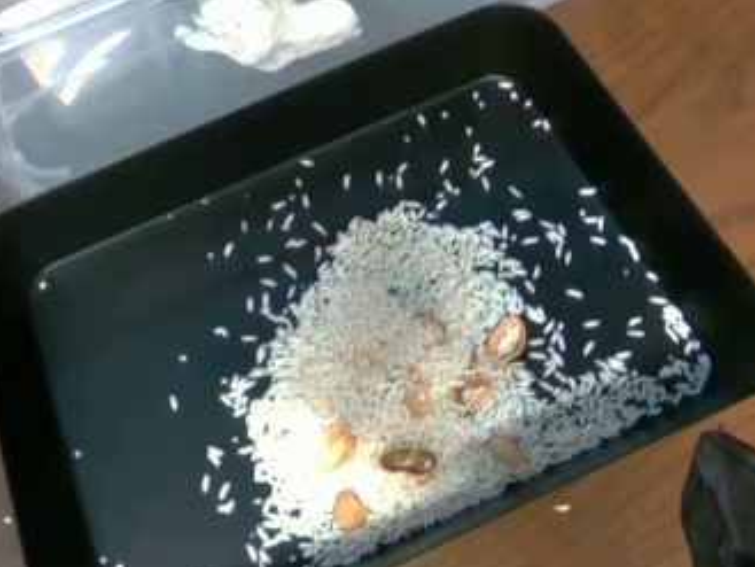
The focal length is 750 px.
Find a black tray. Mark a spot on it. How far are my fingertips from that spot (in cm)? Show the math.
Where the fingertips would meet: pixel (305, 495), depth ≈ 9.5 cm
Black tray: pixel (109, 285), depth ≈ 32.9 cm
Forward = object depth − fingertip depth = 32.9 − 9.5 = 23.4 cm
Right of the fingertips ≈ -8.7 cm
Down from the fingertips ≈ -0.7 cm
Straight-line distance = √(forward² + right² + down²) = √(23.4² + (-8.7)² + (-0.7)²) = 25.0 cm
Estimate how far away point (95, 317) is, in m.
0.322
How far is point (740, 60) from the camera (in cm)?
33.6
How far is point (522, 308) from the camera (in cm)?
30.0
